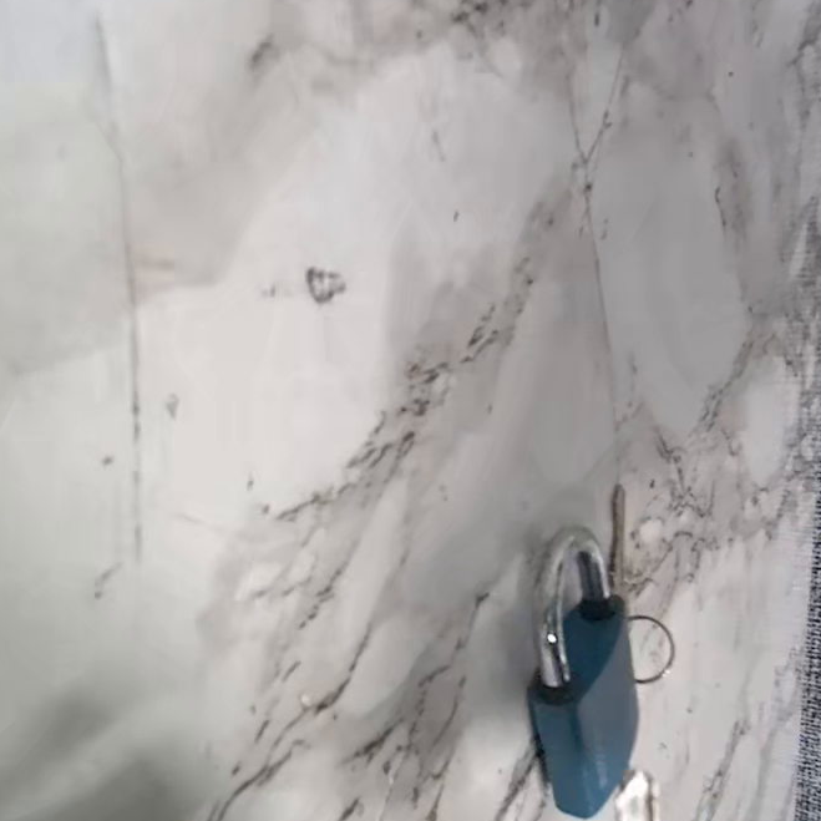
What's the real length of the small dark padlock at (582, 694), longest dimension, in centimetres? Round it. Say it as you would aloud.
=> six centimetres
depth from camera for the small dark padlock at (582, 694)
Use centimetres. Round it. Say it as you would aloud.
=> eighteen centimetres
